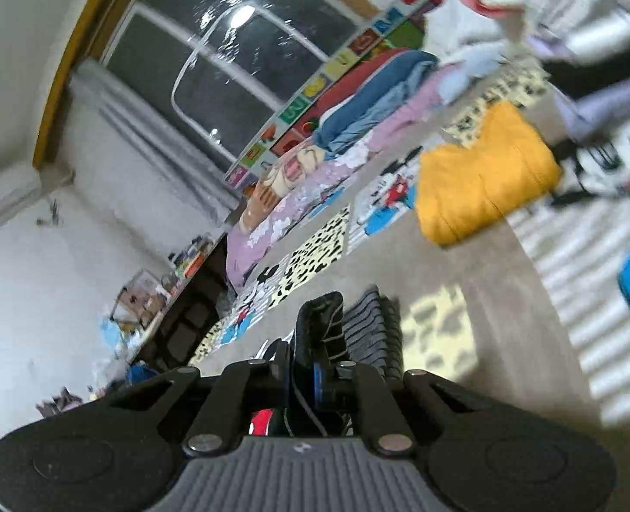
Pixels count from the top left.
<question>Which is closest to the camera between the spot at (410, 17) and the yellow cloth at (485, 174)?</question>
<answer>the yellow cloth at (485, 174)</answer>
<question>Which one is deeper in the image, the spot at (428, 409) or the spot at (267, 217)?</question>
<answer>the spot at (267, 217)</answer>
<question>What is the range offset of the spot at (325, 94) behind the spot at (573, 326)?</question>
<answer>4.2 feet</answer>
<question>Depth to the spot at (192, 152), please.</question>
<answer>5.8 feet</answer>
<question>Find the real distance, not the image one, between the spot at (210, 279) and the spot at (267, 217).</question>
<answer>3.4 feet</answer>
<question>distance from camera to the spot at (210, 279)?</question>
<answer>7.4 feet</answer>
